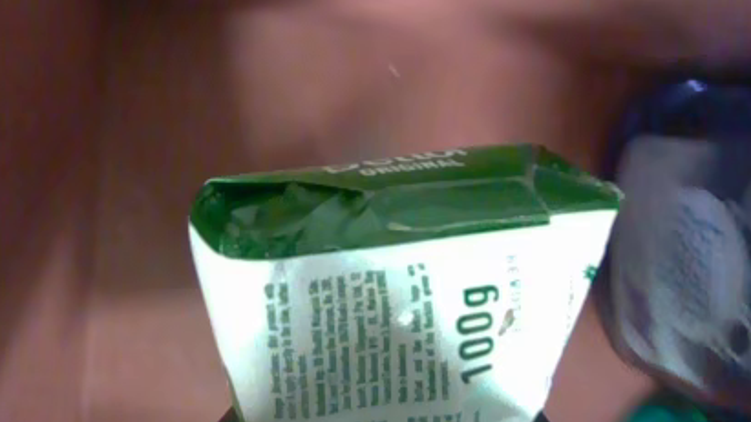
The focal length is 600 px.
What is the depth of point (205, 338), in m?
0.17
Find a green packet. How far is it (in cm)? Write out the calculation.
Pixel: (399, 269)
Opposite edges: (225, 367), (569, 332)
Span in the image = √((569 - 225)² + (367 - 332)²) = 346 px
Real span ≈ 4.0 cm
Distance from the camera = focal length · real span / span in the image = 600 · 4.0 / 346 = 6.9 cm
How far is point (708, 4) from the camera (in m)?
0.10
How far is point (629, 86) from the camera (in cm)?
17.1
